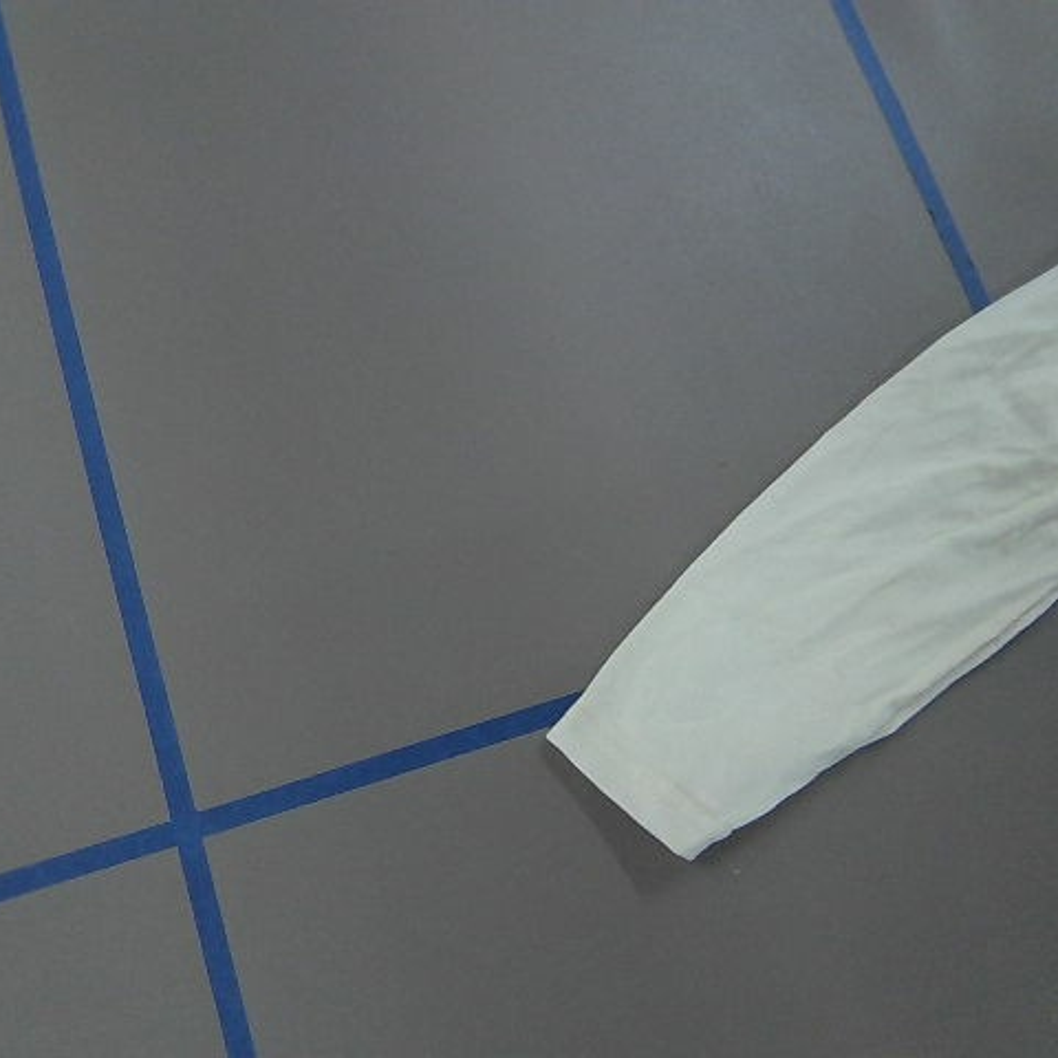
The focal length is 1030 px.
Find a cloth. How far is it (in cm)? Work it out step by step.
Position in the image: (999, 468)
Endpoints: (824, 435), (997, 649)
Size in pixels = sqrt((997 - 824)^2 + (649 - 435)^2) = 275 px
Real size ≈ 11.4 cm
Depth = focal length * real size / size in pixels = 1030 * 11.4 / 275 = 42.7 cm
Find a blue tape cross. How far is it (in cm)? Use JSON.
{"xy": [858, 34], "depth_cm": 50.2}
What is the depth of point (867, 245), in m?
0.473
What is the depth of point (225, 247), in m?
0.455
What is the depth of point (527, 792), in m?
0.407
